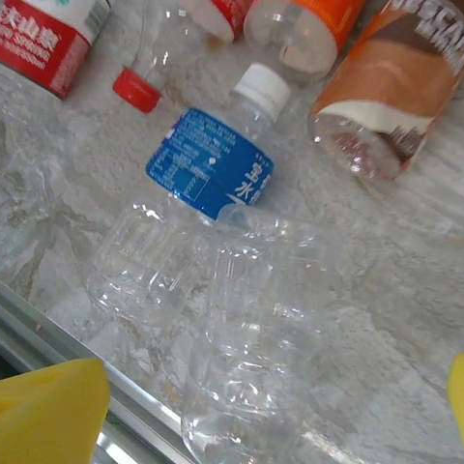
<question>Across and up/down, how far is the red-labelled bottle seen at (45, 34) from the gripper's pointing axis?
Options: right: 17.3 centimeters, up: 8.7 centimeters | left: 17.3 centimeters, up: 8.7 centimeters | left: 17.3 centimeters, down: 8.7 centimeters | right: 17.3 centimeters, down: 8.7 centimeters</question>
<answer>left: 17.3 centimeters, up: 8.7 centimeters</answer>
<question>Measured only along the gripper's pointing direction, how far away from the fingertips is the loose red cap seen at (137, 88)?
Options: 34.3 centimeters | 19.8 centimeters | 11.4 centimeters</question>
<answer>19.8 centimeters</answer>
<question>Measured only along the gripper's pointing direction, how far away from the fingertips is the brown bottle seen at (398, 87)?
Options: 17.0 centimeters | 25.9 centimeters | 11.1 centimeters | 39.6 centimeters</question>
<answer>11.1 centimeters</answer>
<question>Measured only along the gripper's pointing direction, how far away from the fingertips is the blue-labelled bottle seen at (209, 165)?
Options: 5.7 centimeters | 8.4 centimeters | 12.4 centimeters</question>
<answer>12.4 centimeters</answer>
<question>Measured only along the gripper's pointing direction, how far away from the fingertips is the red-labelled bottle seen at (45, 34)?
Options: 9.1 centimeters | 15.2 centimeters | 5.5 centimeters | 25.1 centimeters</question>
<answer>25.1 centimeters</answer>
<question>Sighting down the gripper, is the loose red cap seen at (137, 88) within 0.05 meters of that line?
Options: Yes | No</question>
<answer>No</answer>
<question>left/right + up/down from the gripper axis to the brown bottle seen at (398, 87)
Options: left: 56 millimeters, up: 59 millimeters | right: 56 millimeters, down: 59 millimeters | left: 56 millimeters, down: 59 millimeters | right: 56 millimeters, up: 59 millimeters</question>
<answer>right: 56 millimeters, up: 59 millimeters</answer>
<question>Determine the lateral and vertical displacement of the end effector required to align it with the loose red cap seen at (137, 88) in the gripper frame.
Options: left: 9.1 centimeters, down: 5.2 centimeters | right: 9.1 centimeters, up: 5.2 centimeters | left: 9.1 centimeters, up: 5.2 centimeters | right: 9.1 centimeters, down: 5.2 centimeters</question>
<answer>left: 9.1 centimeters, up: 5.2 centimeters</answer>
